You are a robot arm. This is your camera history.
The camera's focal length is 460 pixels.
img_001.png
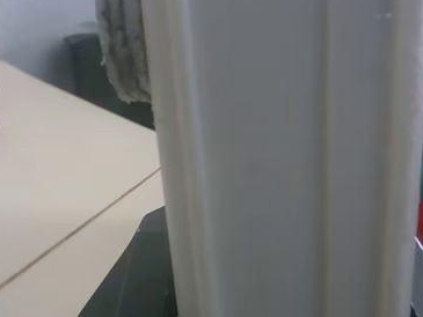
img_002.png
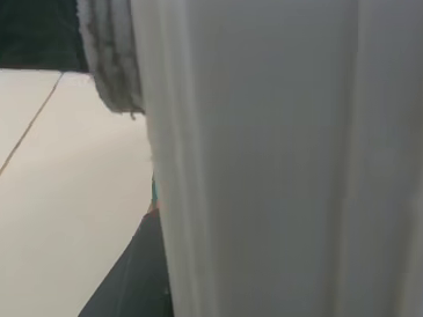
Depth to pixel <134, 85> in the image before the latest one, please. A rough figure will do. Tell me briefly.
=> Roughly 6 cm.
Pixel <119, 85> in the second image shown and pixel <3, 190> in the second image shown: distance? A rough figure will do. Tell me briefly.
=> Straight line: 42 cm.
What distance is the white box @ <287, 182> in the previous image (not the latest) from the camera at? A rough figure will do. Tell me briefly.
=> Approximately 6 cm.
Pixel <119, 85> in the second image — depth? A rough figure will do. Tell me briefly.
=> Depth: 6 cm.
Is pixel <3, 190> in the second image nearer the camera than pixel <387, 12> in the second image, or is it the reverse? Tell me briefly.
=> Pretty sure it's pixel <387, 12> in the second image.
